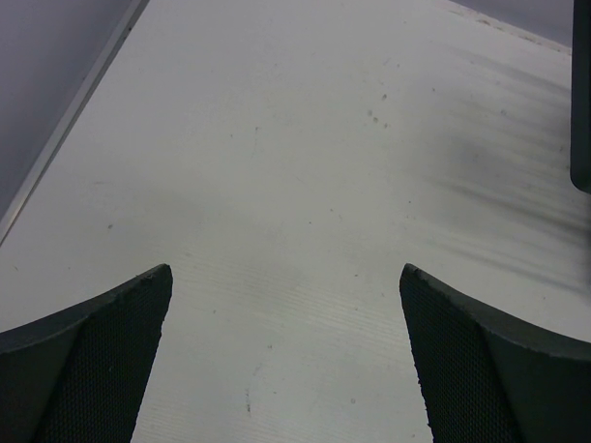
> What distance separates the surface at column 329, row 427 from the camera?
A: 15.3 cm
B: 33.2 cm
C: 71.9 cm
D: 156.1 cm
B
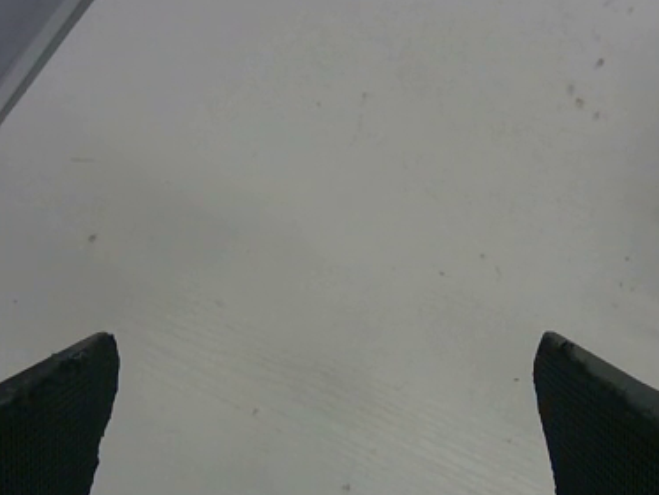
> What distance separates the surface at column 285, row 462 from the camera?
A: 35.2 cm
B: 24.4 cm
A
